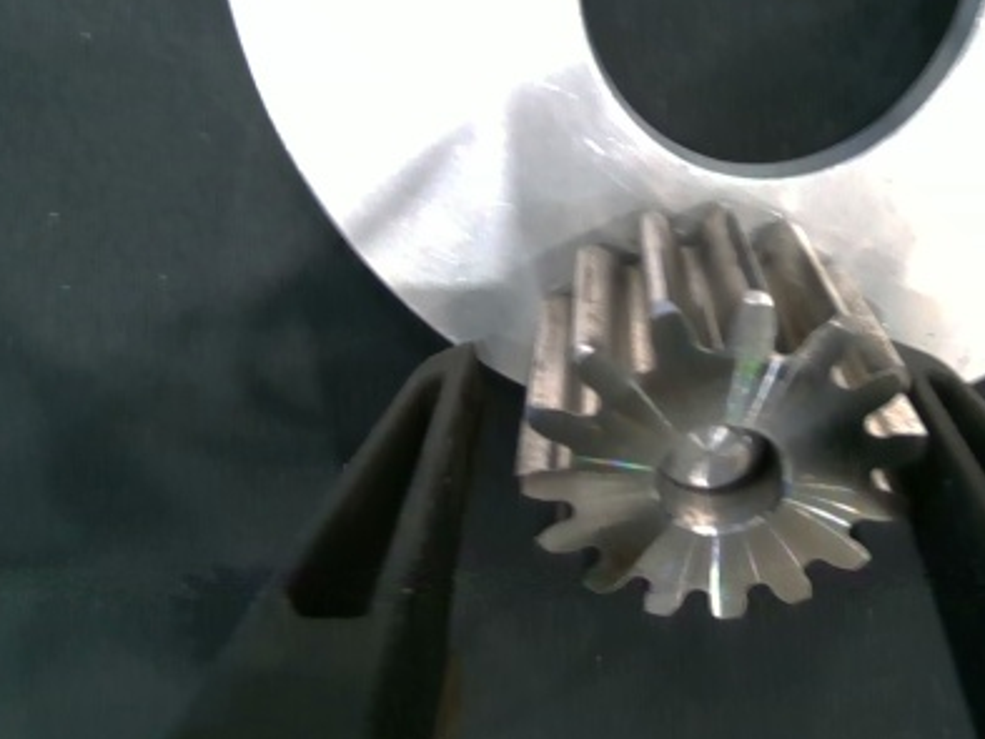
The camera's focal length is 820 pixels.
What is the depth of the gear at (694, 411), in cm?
9.8
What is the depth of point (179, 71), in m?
0.111
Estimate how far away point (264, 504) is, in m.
0.154
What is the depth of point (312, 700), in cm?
6.8
